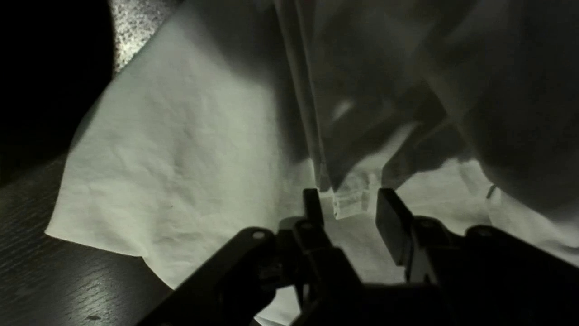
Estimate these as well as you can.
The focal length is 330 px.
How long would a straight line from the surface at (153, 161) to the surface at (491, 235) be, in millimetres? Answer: Around 151 mm.
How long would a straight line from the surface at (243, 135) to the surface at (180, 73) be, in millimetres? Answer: Around 41 mm.
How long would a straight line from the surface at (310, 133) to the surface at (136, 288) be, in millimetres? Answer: Around 171 mm.
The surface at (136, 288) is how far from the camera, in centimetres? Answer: Around 23.4 cm.
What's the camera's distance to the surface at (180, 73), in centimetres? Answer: Around 14.7 cm.
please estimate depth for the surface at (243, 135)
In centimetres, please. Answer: Around 16.8 cm.
